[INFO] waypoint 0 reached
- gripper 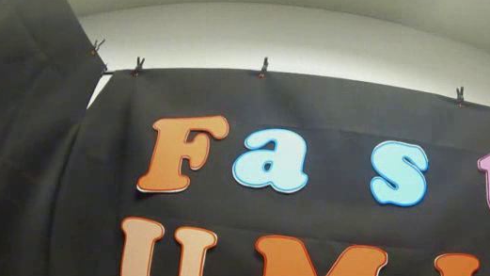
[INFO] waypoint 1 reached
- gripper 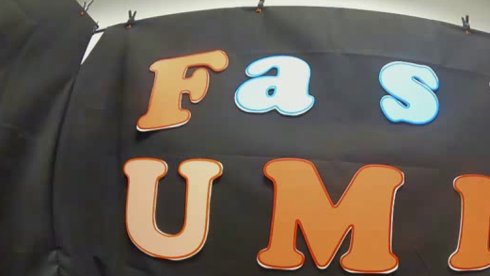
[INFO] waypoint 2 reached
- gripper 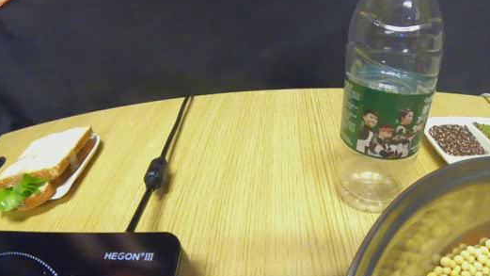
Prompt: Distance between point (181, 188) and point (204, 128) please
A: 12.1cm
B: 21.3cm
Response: A

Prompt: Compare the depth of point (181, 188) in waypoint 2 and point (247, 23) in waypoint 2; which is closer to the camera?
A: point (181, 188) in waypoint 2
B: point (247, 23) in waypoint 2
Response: A

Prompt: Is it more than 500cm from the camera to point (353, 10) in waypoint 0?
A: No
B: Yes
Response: A

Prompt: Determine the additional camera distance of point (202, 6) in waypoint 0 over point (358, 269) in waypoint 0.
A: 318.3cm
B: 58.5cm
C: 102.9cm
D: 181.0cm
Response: D

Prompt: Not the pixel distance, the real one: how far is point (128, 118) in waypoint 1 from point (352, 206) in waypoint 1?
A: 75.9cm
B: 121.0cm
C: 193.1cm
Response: A

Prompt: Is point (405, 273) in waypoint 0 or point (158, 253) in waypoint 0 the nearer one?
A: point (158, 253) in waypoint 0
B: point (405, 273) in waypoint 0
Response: B

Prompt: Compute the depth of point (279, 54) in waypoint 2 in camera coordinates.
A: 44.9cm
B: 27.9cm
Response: A

